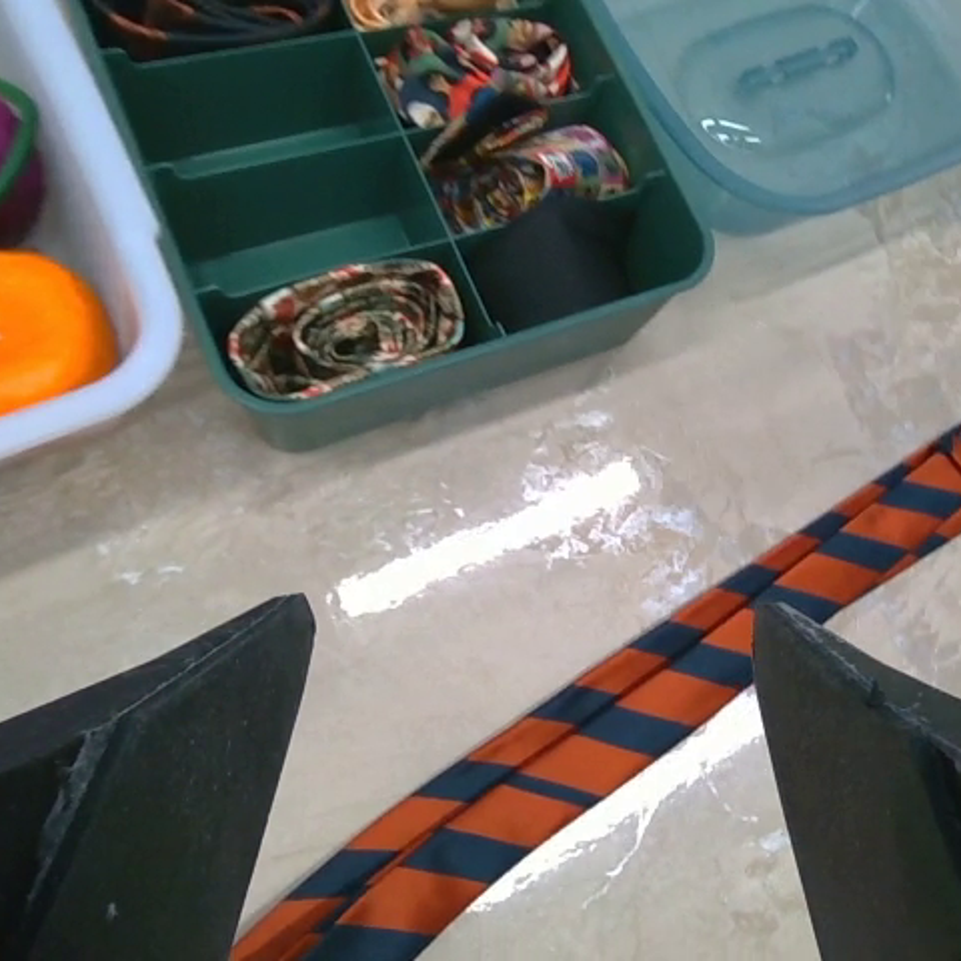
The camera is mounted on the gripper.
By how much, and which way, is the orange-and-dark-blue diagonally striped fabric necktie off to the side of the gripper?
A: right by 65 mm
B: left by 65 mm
B
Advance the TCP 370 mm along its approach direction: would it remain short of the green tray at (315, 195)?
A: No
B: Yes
A
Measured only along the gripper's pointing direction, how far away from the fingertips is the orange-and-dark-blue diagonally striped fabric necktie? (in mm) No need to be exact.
15 mm.
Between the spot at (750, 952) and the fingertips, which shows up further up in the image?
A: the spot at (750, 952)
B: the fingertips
B
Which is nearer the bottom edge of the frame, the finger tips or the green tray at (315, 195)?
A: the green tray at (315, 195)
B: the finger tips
B
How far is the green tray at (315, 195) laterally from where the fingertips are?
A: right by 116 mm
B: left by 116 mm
B
